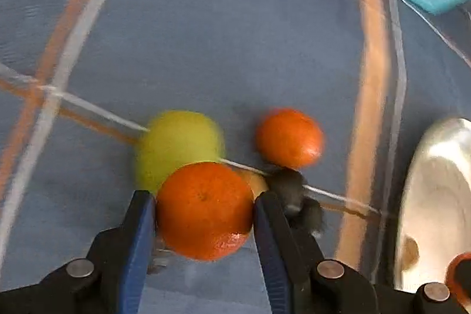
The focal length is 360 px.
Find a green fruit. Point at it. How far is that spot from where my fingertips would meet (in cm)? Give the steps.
Where the fingertips would meet: at (198, 198), depth ≈ 13.1 cm
Green fruit: at (176, 147), depth ≈ 15.7 cm
Forward = object depth - fingertip depth = 15.7 - 13.1 = 2.6 cm
Right of the fingertips ≈ -1.0 cm
Down from the fingertips ≈ -1.6 cm
Distance = √(forward² + right² + down²) = √(2.6² + (-1.0)² + (-1.6)²) = 3.2 cm
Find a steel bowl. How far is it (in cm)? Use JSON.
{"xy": [457, 192], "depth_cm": 28.4}
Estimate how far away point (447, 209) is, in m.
0.272
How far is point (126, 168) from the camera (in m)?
0.177
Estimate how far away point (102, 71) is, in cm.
18.5
